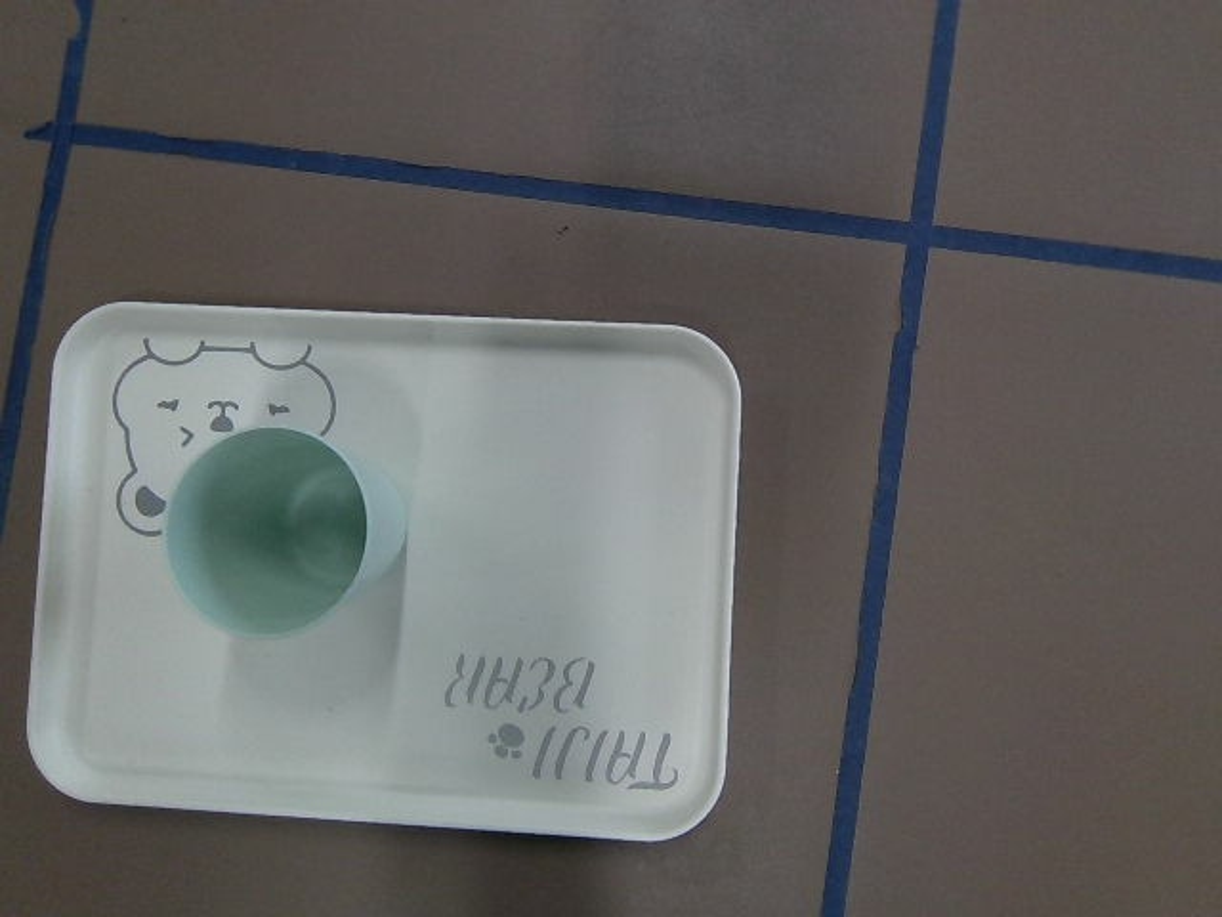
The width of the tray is 0.312 meters.
